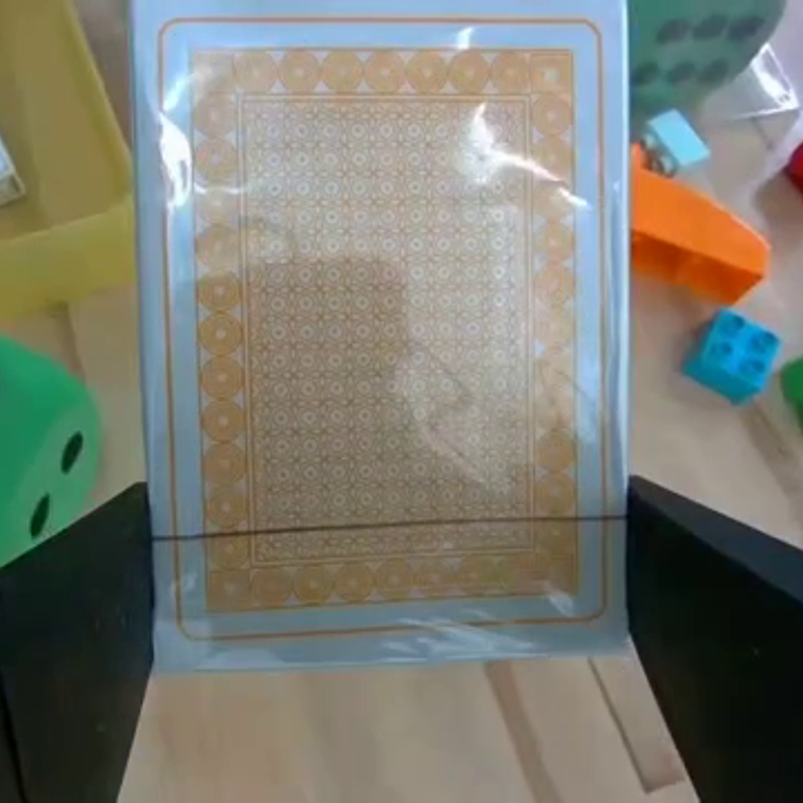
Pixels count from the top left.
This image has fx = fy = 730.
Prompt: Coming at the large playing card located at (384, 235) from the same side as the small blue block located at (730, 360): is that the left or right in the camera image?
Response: Right.

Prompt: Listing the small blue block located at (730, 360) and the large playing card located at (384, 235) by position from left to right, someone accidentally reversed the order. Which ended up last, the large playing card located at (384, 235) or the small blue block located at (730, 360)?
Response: The large playing card.

